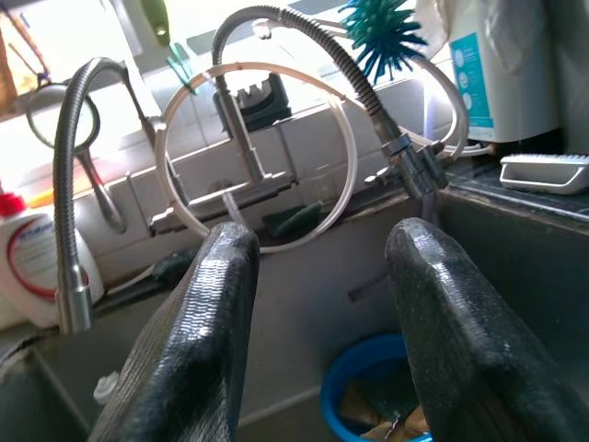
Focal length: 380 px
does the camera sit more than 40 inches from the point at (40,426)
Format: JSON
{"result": false}
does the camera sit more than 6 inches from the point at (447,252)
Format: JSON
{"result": false}
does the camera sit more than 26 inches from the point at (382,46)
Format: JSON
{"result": false}
